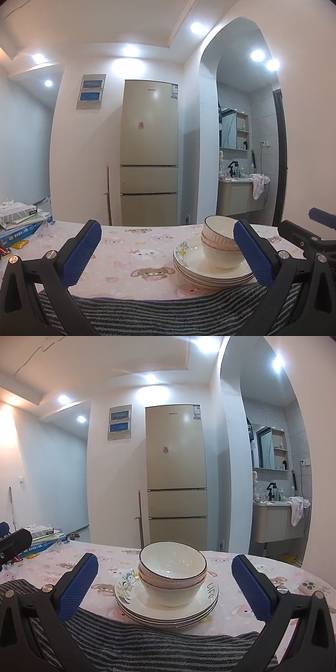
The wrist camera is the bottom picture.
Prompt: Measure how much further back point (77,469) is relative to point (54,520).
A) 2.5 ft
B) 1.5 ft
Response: A

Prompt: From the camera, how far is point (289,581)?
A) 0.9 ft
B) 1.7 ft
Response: A

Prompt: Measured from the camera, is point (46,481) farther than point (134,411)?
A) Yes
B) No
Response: A

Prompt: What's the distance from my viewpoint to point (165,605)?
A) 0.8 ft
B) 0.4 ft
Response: A

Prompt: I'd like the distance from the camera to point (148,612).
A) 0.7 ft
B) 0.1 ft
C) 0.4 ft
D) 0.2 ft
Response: A

